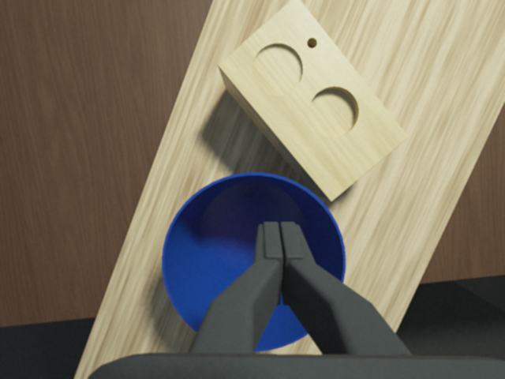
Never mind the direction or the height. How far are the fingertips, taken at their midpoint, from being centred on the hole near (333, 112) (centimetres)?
Roughly 9.2 centimetres
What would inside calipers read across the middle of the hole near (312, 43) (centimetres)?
Roughly 0.8 centimetres
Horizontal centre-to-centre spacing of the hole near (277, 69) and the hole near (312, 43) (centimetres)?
Roughly 3.3 centimetres
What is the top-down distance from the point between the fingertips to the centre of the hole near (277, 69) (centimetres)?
Roughly 10.7 centimetres
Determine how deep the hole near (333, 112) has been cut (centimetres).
Roughly 0.7 centimetres
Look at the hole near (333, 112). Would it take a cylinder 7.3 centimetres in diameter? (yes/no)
No
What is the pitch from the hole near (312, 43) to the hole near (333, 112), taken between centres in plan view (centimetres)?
Roughly 5.6 centimetres
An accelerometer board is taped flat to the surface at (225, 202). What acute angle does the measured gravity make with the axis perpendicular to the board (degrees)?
Roughly 0 deg
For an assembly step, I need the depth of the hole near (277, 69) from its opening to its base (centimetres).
Roughly 0.4 centimetres
